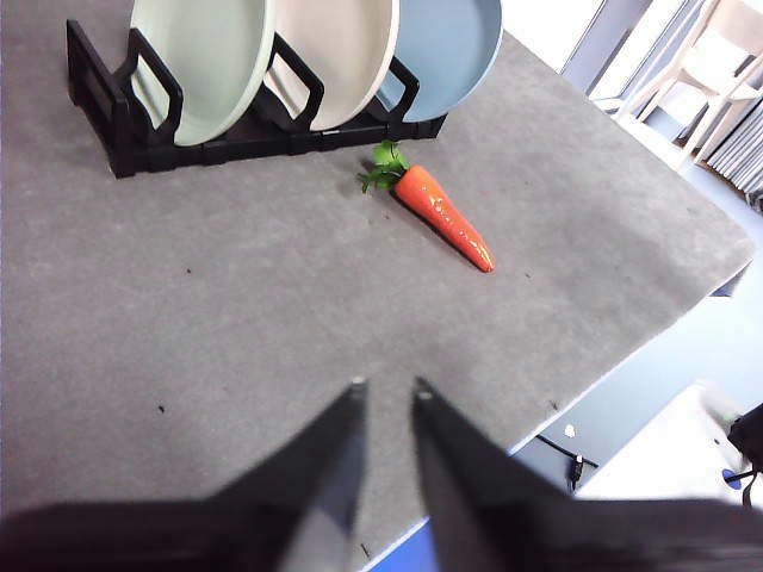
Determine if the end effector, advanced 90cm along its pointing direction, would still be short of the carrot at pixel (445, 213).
No.
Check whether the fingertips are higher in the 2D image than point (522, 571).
Yes.
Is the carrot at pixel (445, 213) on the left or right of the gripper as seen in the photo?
right
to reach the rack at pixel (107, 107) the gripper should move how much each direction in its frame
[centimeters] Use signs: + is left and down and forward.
[23.5, -5.3, 36.2]
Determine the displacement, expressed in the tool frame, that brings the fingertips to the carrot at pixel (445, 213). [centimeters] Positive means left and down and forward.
[-5.7, 5.3, 43.5]
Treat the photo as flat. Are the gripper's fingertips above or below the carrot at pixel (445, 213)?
Below.
